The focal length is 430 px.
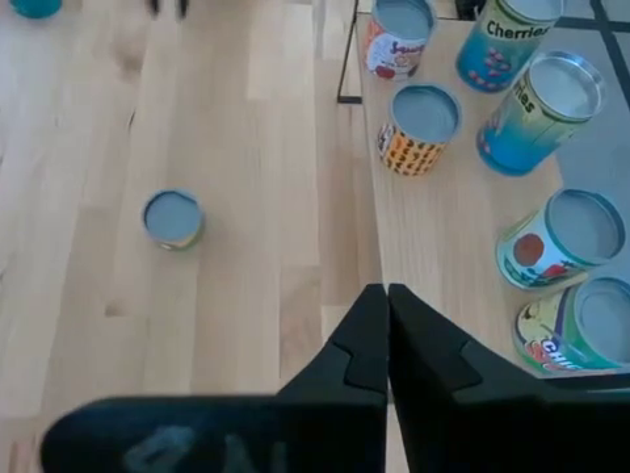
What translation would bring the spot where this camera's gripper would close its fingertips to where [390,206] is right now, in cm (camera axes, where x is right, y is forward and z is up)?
(5.2, 27.9, 4.5)

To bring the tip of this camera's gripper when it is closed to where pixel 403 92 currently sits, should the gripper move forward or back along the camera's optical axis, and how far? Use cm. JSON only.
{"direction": "forward", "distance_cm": 25.9}

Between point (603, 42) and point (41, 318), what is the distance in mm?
2401

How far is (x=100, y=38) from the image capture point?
0.61 meters

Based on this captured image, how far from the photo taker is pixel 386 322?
81 mm

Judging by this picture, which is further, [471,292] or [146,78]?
[146,78]

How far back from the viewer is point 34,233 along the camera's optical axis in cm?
50.1

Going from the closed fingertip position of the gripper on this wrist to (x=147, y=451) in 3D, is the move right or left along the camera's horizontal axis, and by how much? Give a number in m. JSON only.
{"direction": "left", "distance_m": 0.031}

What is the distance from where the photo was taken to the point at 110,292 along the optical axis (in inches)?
19.05

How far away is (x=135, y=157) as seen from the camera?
547mm

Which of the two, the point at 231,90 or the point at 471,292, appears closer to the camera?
the point at 471,292

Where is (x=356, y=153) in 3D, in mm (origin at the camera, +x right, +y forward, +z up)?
(57, 577, 114)

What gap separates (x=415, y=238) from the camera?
0.38 meters

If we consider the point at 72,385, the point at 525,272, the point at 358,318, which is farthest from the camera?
the point at 72,385

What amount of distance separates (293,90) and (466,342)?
0.58m

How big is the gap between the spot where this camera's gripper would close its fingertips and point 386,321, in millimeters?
27

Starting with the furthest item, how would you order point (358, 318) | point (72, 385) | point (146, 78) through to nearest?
point (146, 78), point (72, 385), point (358, 318)

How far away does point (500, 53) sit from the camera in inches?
15.67

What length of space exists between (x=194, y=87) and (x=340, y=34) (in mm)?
238

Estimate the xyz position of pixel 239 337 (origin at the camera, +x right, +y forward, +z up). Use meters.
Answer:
(-0.083, 0.478, -0.112)

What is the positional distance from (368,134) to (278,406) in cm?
40.1

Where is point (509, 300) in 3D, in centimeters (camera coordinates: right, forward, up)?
(17.2, 36.3, -5.6)

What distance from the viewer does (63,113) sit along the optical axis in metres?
0.56

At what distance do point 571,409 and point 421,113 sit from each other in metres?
0.36

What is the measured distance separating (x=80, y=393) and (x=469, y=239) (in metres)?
0.42

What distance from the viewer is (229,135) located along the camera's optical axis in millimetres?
569
